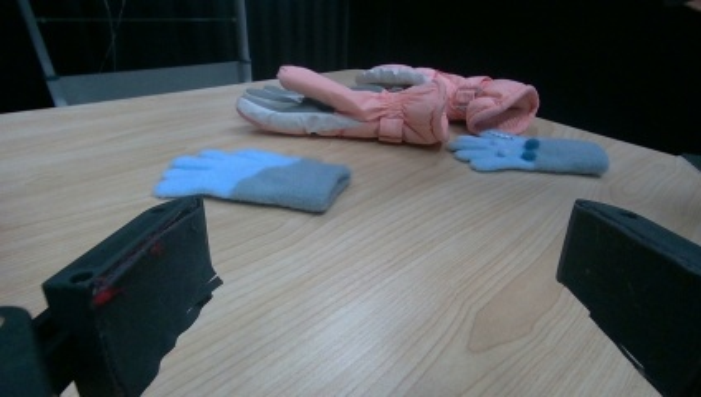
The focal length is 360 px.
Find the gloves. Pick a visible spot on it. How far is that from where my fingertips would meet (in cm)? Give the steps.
Where the fingertips would meet: pixel (381, 222), depth ≈ 11.4 cm
Gloves: pixel (248, 177), depth ≈ 25.4 cm
Forward = object depth − fingertip depth = 25.4 − 11.4 = 14.0 cm
Right of the fingertips ≈ -8.2 cm
Down from the fingertips ≈ -2.2 cm
Total distance = √(forward² + right² + down²) = √(14.0² + (-8.2)² + (-2.2)²) = 16.4 cm
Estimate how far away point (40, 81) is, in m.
1.290
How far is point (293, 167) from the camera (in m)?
0.267
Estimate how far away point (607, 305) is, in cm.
7.3
